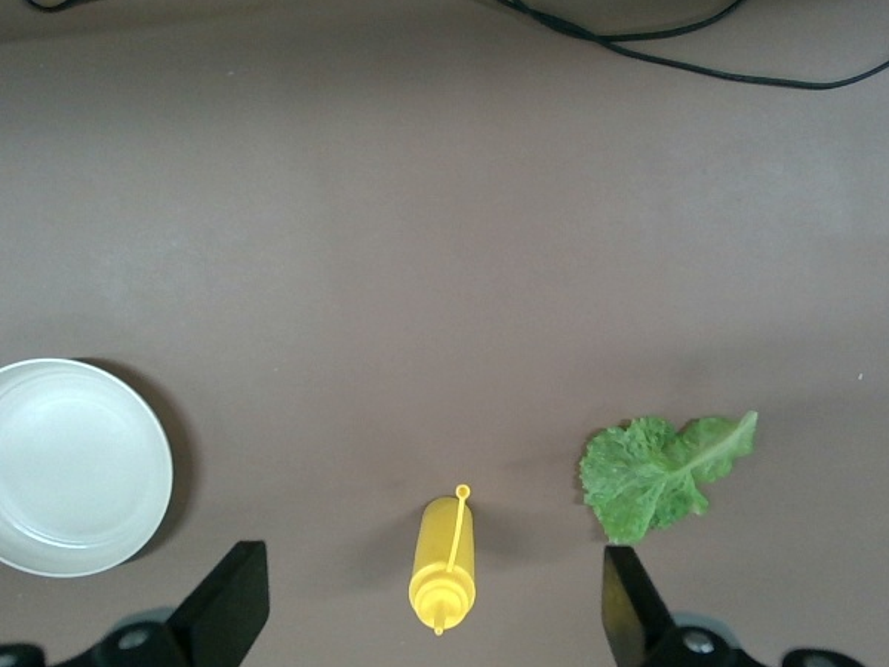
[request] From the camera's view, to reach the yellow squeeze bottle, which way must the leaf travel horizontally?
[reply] left
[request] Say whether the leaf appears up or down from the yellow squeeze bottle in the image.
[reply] up
